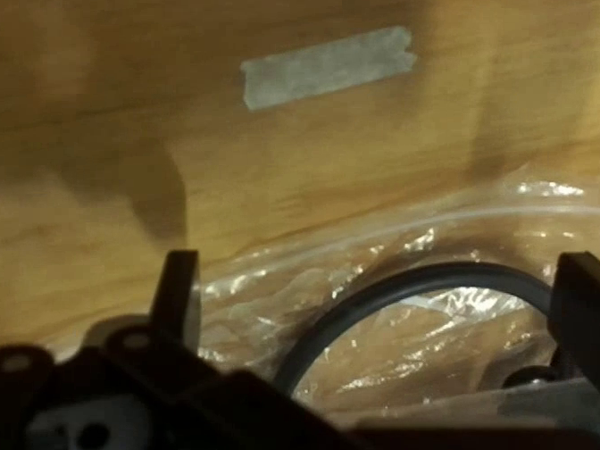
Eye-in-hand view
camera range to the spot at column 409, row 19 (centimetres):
14.6
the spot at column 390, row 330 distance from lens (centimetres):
22.2
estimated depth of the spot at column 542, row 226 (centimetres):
21.0
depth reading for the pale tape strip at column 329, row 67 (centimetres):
14.8
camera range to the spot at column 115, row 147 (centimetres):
14.6
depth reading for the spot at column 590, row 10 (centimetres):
15.9
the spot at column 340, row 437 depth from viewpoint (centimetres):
8.5
